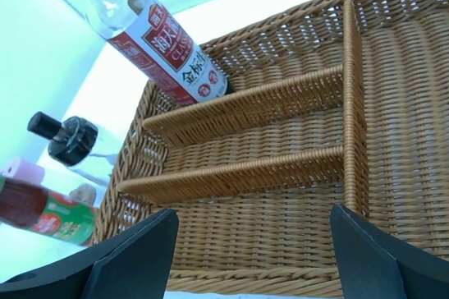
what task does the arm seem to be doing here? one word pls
Sorting
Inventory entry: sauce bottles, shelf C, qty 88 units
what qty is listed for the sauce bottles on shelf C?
The entry lists 88 units of sauce bottles.
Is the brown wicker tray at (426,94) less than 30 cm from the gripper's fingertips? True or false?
true
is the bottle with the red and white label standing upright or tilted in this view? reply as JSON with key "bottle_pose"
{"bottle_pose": "tilted"}
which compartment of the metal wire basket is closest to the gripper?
It's woven wicker, not metal wire.
